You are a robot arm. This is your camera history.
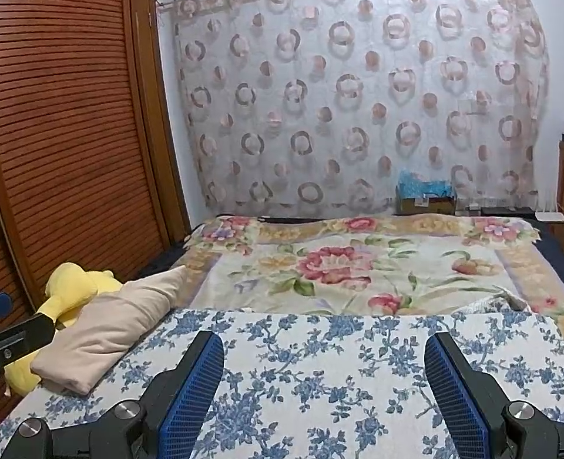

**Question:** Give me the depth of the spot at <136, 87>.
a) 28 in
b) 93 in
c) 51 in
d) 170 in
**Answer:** c

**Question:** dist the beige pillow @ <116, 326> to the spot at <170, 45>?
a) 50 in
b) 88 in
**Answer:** b

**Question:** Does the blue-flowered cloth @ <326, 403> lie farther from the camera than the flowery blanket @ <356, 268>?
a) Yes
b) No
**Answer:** b

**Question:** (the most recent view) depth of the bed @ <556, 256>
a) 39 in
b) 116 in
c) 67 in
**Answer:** a

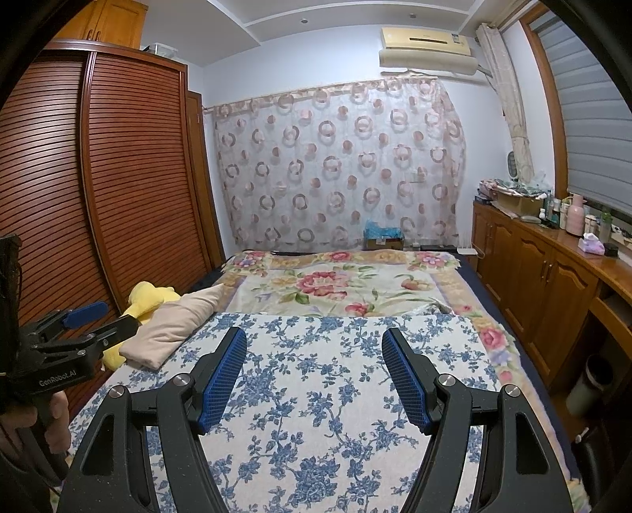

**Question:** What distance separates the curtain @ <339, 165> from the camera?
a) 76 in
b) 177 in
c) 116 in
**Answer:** a

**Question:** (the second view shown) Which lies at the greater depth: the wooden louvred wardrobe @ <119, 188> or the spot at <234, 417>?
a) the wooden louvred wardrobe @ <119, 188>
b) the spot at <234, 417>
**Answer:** a

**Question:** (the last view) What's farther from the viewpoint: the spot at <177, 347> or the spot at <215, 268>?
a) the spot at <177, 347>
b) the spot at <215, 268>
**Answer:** b

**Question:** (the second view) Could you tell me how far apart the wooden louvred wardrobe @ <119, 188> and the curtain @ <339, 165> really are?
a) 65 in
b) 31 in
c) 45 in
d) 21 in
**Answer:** a

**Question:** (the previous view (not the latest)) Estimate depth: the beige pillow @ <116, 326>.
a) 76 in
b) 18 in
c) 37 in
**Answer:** b

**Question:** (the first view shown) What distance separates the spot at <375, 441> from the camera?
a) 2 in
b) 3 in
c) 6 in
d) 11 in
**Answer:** d

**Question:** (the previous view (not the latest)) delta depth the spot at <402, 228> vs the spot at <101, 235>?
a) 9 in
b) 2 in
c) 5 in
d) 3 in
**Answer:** a

